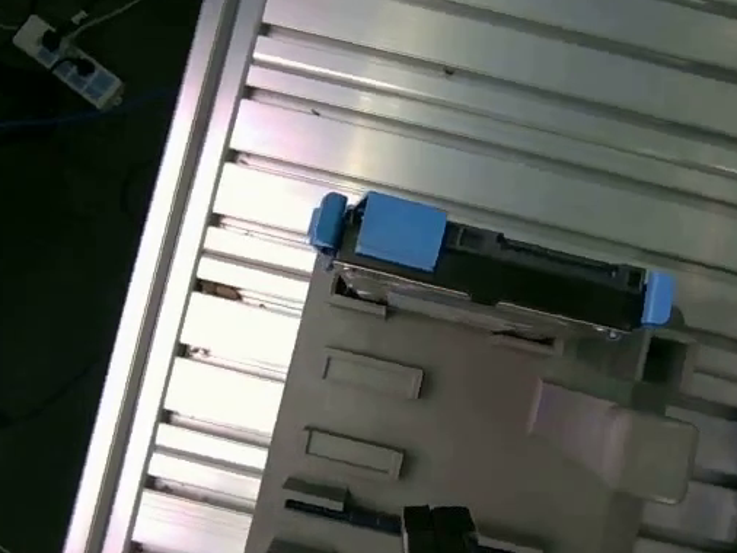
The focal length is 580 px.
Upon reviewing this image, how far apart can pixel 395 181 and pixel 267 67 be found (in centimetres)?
10.3

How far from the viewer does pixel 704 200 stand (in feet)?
1.11

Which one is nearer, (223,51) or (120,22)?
(223,51)

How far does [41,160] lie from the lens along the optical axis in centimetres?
121.7

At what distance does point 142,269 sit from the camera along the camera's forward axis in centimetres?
34.8

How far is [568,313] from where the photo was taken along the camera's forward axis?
0.18 metres

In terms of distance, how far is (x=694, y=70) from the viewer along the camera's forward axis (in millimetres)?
350

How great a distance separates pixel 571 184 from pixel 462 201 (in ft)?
0.22

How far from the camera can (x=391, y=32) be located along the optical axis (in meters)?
0.36

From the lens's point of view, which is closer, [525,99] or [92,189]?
[525,99]

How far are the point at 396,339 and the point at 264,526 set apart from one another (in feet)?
0.43

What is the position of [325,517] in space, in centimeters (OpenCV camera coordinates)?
(-2.2, 12.6, 29.6)

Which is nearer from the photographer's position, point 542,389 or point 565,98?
point 542,389

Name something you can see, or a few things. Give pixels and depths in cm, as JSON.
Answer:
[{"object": "disk", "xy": [494, 275], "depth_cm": 18.5}, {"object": "holder", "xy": [414, 438], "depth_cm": 32.2}]

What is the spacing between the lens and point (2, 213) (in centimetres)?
120.8

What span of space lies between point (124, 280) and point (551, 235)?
1040 millimetres

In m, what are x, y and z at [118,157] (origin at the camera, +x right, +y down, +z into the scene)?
(-0.508, -0.241, 1.214)

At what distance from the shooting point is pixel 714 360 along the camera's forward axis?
1.075 ft
